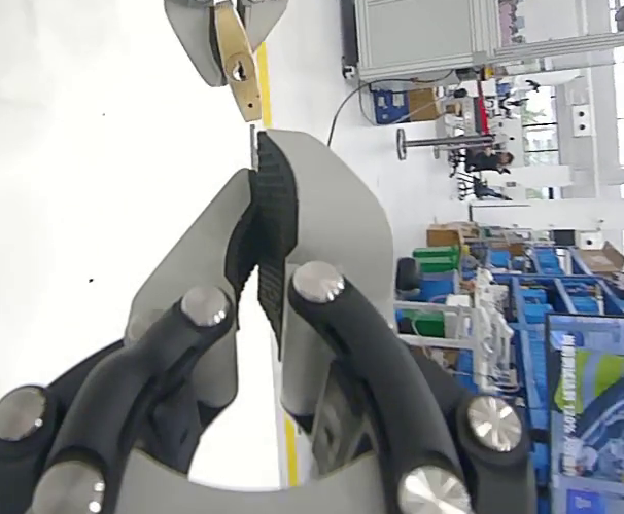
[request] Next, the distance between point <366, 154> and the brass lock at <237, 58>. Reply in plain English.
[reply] Best guess: 3.79 m.
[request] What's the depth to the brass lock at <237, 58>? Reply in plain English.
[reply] Close to 0.18 m.
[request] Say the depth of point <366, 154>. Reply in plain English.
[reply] Roughly 3.87 m.
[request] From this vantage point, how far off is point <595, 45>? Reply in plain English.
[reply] 2.71 m from the camera.
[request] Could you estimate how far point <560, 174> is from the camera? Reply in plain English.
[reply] I'd estimate 6.46 m.
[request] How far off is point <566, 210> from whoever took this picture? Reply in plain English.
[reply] It's about 6.51 m away.
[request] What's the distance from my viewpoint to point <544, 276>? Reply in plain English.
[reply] 5.10 m or so.
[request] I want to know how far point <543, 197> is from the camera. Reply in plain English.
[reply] 6.64 m from the camera.
